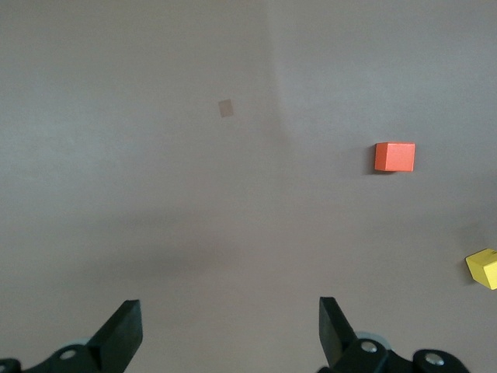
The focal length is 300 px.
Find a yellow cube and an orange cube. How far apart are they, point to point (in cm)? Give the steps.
Yellow cube: at (483, 268), depth ~ 54.4 cm
Orange cube: at (395, 155), depth ~ 51.2 cm
Offset in the image plane ~ 26.8 cm
Depth offset = 54.4 - 51.2 = 3.2 cm
Distance = sqrt(offset in the image plane**2 + depth offset**2) = sqrt(26.8**2 + 3.2**2) = 27.0 cm
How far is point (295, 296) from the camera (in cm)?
59.1
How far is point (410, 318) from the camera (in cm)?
59.7
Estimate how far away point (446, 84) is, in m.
0.540
